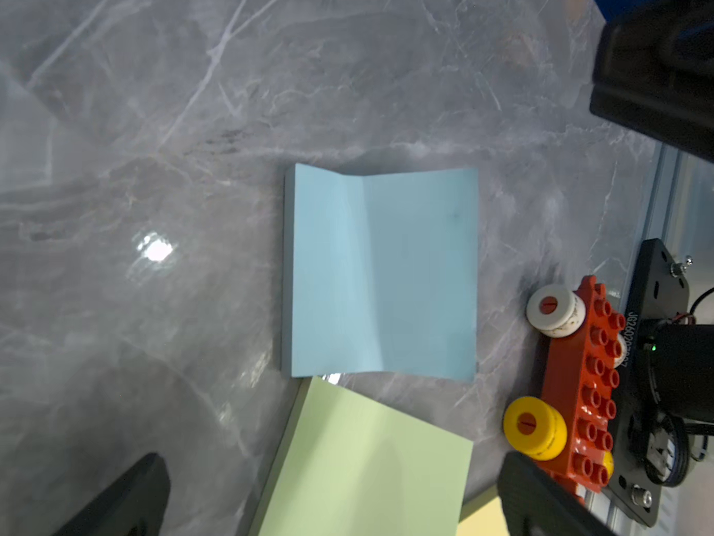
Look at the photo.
**Compute the distance from the fingertips to the creased top sheet located at (380,271). Answer in metres. Reply in plain English.**
0.077 m from the fingertips.

